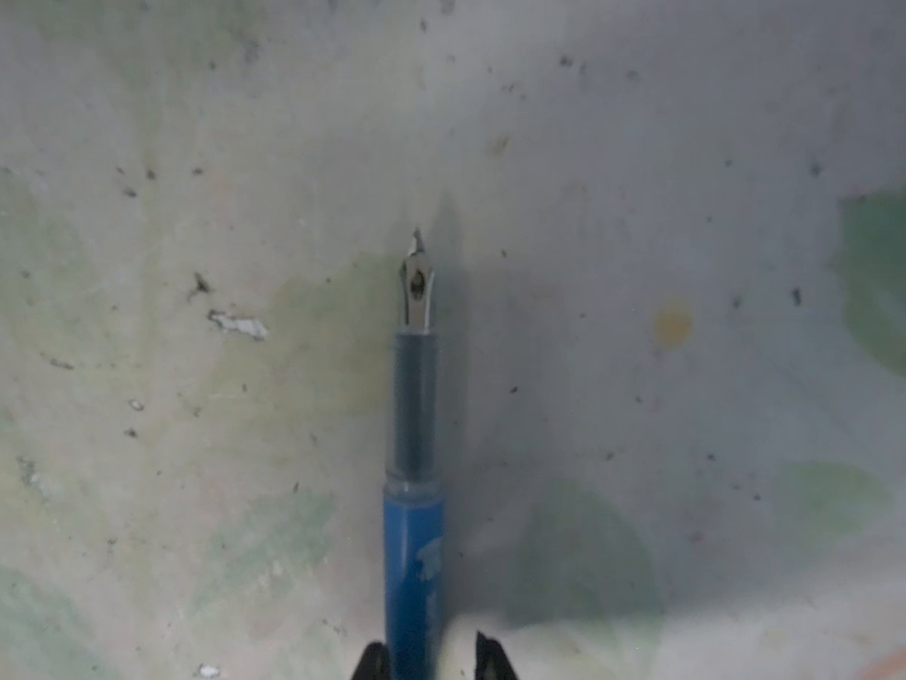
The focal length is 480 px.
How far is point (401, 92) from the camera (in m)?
0.08
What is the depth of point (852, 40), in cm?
7.7
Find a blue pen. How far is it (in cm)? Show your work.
Pixel: (412, 494)
Edges: (384, 515), (442, 515)
Apparent span = 442 − 384 = 58 px
True span ≈ 1.2 cm
Depth = focal length × true span ÷ apparent span = 480 × 1.2 ÷ 58 = 9.9 cm
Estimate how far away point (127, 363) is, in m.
0.10
